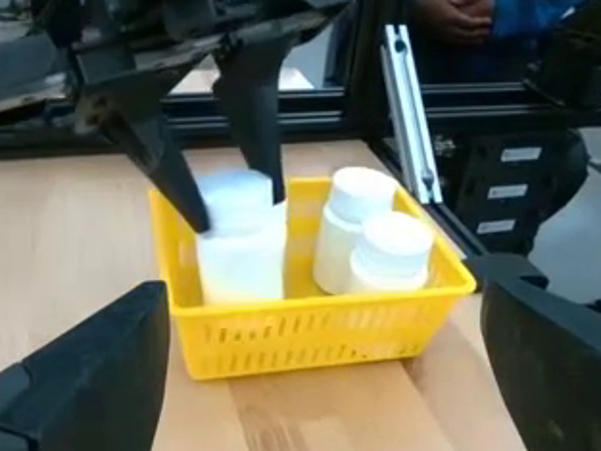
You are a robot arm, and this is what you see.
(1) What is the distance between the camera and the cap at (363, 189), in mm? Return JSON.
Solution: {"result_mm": 353}
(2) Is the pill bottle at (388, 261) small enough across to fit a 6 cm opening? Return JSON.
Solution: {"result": true}
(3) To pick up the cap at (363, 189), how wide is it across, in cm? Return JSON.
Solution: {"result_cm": 3.4}
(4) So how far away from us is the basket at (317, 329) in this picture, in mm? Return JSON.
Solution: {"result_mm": 304}
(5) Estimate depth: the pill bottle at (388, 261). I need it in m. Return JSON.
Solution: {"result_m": 0.308}
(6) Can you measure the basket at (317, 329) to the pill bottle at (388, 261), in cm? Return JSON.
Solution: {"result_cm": 4.8}
